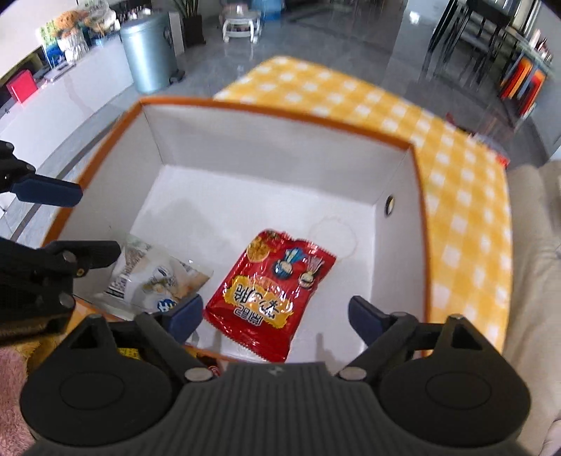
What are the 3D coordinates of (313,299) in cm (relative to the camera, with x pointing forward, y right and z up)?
(25.9, 3.6, -6.3)

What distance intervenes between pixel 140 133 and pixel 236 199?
0.14 m

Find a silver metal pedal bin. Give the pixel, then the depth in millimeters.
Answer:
(149, 52), 873 millimeters

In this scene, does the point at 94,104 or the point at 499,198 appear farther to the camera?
the point at 94,104

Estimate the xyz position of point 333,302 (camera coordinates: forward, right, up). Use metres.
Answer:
(0.259, 0.057, -0.067)

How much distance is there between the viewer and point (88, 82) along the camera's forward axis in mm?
858

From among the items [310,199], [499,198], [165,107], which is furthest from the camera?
[499,198]

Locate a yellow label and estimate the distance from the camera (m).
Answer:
(270, 296), 0.231 m

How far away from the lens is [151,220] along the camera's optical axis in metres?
0.29

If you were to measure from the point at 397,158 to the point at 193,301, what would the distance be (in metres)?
0.23

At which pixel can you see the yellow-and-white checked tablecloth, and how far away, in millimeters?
(466,217), 323 millimeters

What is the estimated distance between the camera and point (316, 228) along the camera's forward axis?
11.65 inches

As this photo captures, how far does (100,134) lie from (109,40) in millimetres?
544

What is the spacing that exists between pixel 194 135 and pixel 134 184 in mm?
89

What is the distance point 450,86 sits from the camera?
4.661ft

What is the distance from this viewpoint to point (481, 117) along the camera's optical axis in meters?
1.28

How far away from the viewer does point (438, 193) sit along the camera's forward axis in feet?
1.11

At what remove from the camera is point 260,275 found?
239 mm

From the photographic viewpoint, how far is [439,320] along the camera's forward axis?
0.25 metres
